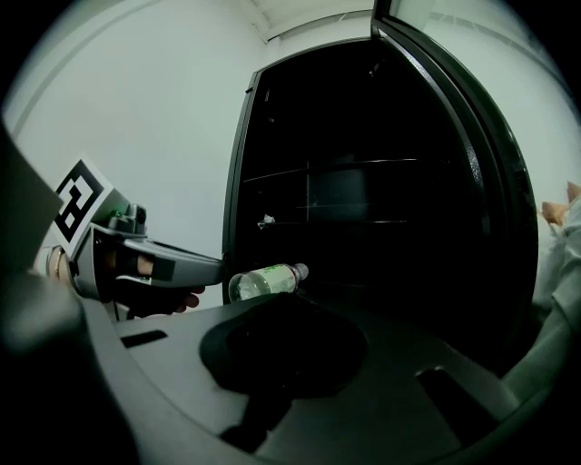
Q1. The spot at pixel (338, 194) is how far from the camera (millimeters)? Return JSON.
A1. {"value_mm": 448}

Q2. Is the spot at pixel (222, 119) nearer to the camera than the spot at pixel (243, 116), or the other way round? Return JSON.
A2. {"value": "spot at pixel (243, 116)"}

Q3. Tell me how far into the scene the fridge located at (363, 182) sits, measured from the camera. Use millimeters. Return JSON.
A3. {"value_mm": 412}

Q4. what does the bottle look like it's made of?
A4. clear plastic or glass

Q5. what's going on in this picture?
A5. a gripper with a black-and-white marker on it is next to a bottle lying on its side, in front of a dark open cabinet or fridge with shelves.

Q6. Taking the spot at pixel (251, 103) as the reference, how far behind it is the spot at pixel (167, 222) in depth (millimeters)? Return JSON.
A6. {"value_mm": 149}

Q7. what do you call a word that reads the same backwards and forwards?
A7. a palindrome

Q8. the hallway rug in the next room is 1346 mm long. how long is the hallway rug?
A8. the hallway rug is 1346 mm long.

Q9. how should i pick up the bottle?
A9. grip it gently around the middle

